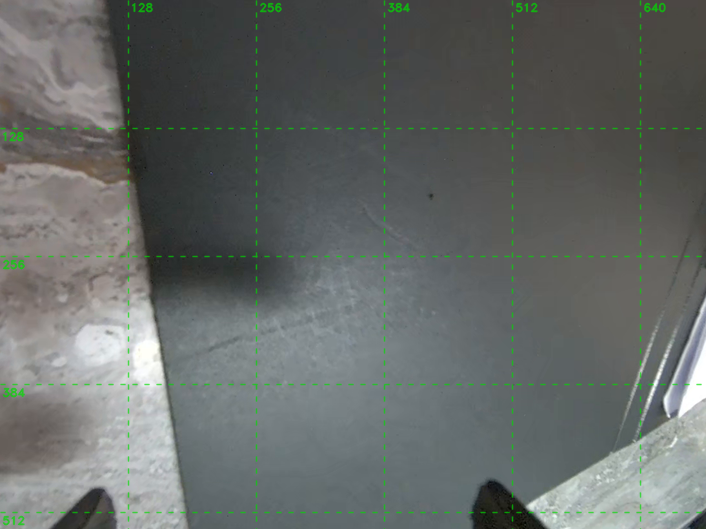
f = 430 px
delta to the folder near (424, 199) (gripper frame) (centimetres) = right by 3.8, up by 4.8 and forward by 5.4
